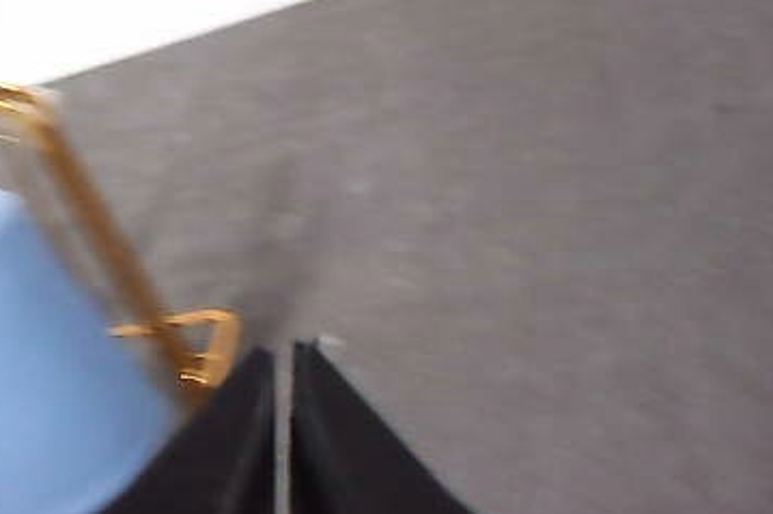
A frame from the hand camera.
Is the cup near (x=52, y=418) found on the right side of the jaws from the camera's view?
nope

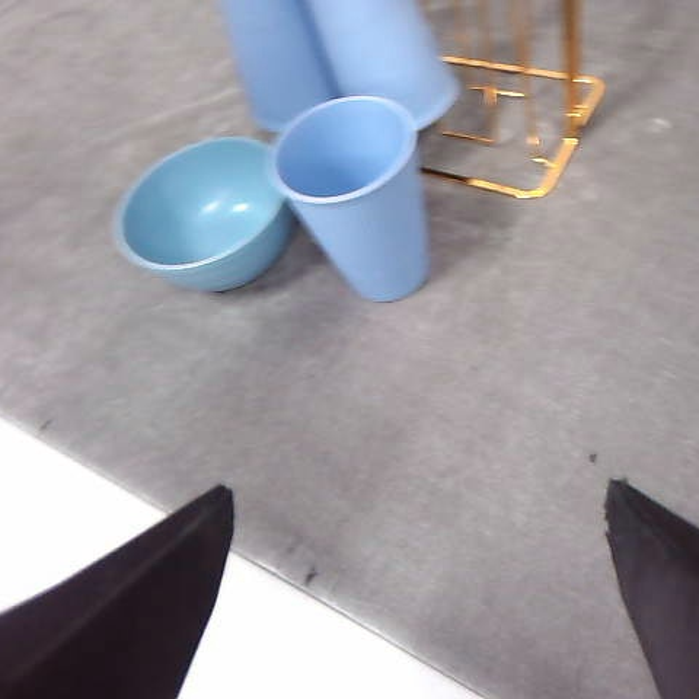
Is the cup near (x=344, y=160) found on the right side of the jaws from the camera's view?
nope

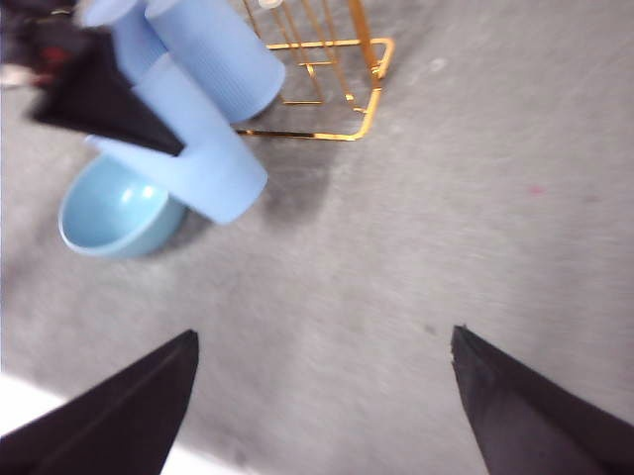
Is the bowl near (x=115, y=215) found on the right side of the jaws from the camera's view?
nope

